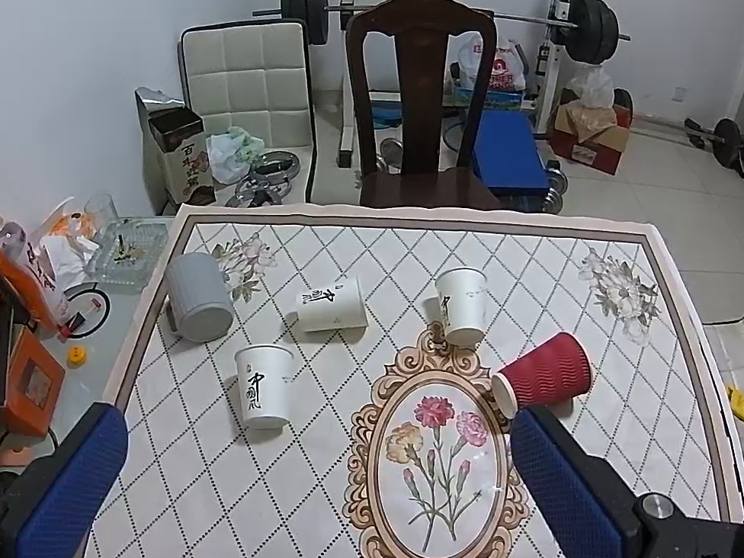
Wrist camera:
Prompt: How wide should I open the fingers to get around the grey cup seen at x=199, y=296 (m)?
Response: approximately 0.087 meters

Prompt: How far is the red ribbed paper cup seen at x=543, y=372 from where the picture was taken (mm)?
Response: approximately 492 millimeters

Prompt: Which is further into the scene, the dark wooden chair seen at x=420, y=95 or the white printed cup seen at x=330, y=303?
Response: the dark wooden chair

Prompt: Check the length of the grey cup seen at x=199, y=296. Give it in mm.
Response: approximately 127 millimeters

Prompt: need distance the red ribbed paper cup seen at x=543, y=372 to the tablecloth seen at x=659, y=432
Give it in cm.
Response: approximately 21.9 centimeters

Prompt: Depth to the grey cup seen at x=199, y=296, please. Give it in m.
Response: approximately 0.599 meters

